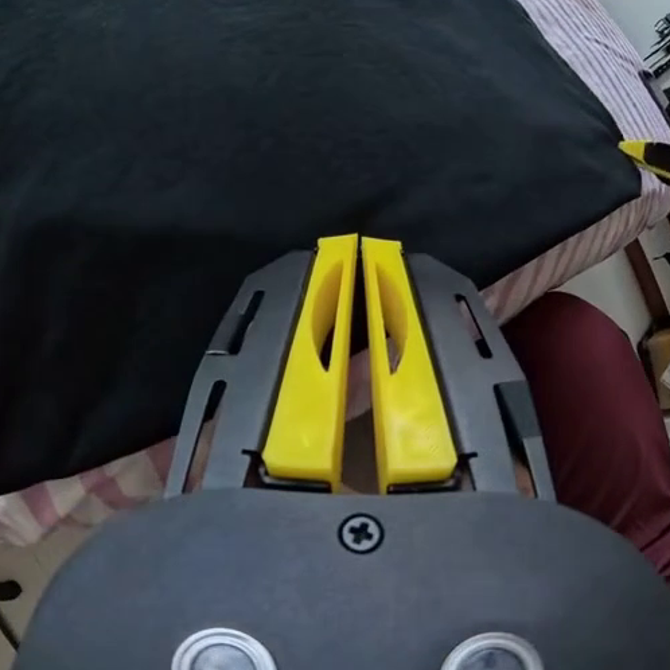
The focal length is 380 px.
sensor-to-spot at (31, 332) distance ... 0.191 m
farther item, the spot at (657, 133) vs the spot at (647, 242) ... The spot at (647, 242)
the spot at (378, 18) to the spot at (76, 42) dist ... 0.339 m
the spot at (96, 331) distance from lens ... 0.207 m
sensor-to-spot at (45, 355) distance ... 0.195 m
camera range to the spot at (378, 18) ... 0.341 m
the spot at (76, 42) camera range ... 0.213 m
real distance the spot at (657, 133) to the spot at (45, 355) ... 1.199 m
